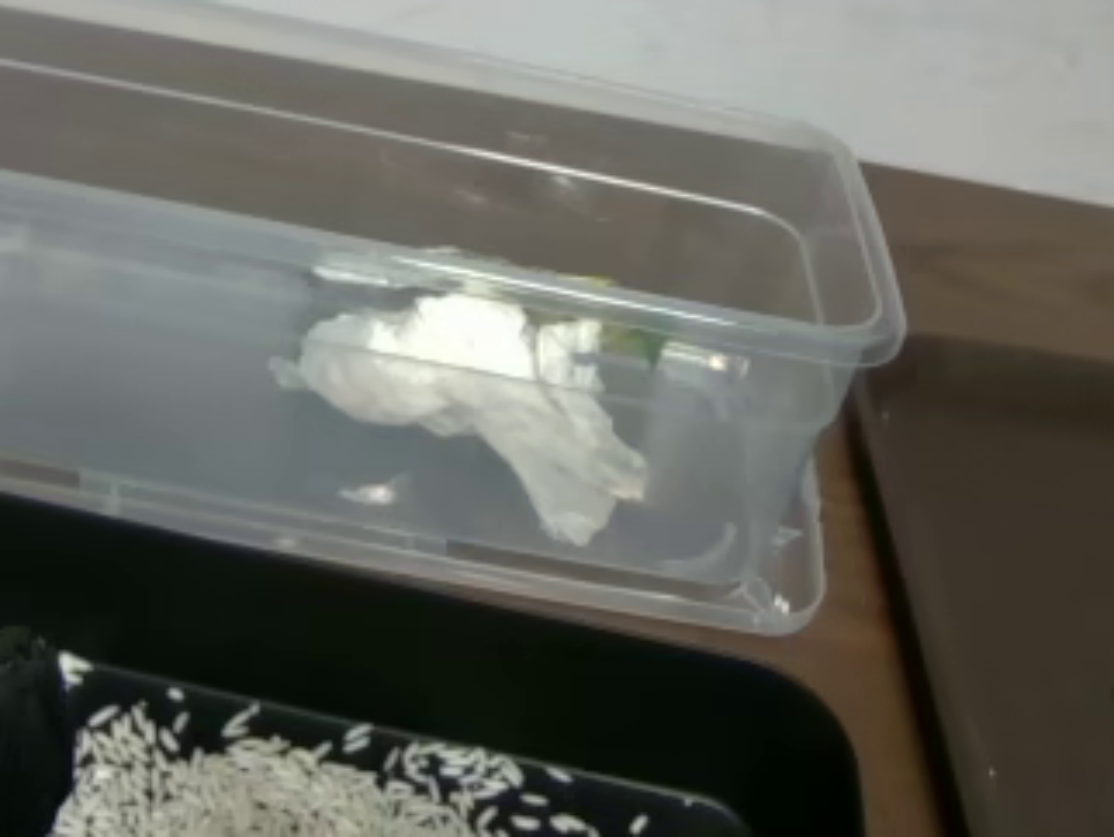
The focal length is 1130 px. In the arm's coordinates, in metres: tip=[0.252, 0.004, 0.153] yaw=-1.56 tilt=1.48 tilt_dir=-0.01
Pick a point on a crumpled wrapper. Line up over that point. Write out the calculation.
Crumpled wrapper: at (465, 396)
Where the gripper would land: below the image
Error right in the image ≈ -0.012 m
Error up in the image ≈ 0.171 m
Image right, in the arm's axes = (cos(yaw), sin(yaw)) = (cos(-1.56), sin(-1.56)) = (0.011, -1.000)
Image up, in the arm's axes = (-sin(yaw), cos(yaw)) = (1.000, 0.011)
Move = error right * image right + error up * image up = -0.012 * (0.011, -1.000) + 0.171 * (1.000, 0.011) = (0.171, 0.014) m
New position = tip + move = (0.252, 0.004) + (0.171, 0.014) = (0.423, 0.018) m
Distance to move = sqrt(0.171^2 + 0.014^2) = 0.172 m
Lined up before moving (within 0.02 m)? 0.172 >= 0.02, so no
